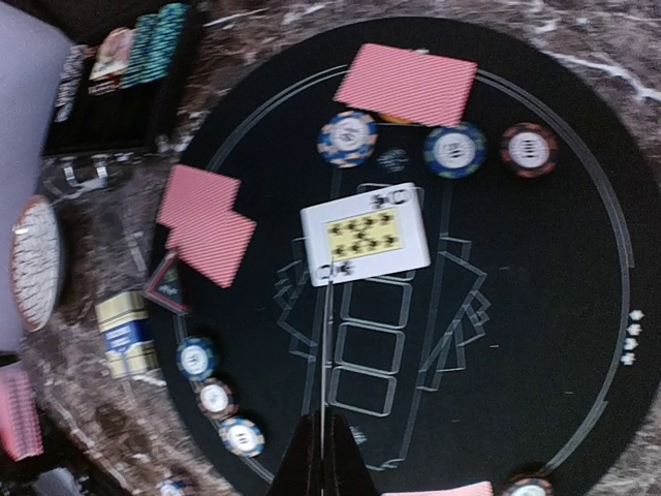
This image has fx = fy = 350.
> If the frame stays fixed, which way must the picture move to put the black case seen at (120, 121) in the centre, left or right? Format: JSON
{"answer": "right"}
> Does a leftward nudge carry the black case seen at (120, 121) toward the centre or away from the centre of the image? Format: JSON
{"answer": "away from the centre"}
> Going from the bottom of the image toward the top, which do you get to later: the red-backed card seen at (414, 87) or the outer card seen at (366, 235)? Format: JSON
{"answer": "the red-backed card"}
